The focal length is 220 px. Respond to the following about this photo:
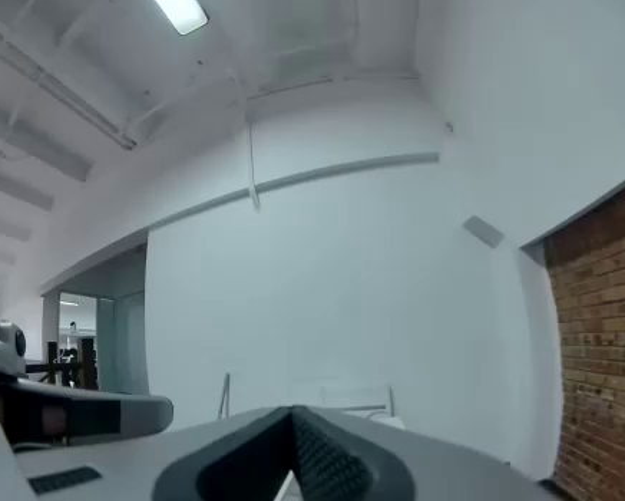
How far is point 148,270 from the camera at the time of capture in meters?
1.406

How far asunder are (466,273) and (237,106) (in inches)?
82.97

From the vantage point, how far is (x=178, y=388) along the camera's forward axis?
106.9cm

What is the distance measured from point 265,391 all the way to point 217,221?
1.125 metres

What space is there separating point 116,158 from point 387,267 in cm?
303.6

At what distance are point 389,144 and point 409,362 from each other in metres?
1.290

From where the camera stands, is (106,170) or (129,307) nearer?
(106,170)

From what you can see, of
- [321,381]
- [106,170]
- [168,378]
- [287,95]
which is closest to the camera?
[321,381]

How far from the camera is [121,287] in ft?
10.499

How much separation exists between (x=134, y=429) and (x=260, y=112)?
6.605 feet

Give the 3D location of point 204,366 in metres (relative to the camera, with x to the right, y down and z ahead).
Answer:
(-0.661, 0.689, 1.094)

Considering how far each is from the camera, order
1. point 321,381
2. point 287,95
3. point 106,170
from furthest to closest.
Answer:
point 106,170 → point 287,95 → point 321,381

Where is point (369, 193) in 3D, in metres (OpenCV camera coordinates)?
(0.335, -0.345, 1.296)

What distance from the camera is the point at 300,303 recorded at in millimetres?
1134

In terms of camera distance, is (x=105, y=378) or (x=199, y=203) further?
(x=105, y=378)

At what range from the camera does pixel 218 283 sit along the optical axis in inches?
49.46

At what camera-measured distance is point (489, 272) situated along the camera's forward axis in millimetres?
1036

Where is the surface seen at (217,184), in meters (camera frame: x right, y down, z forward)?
(-0.659, -0.485, 1.460)

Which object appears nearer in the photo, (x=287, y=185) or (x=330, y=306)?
(x=330, y=306)

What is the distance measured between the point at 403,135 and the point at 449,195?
1.615 feet

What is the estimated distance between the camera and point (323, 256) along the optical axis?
3.952 ft

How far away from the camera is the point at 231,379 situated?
3.427 feet

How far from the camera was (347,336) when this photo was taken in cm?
103.7
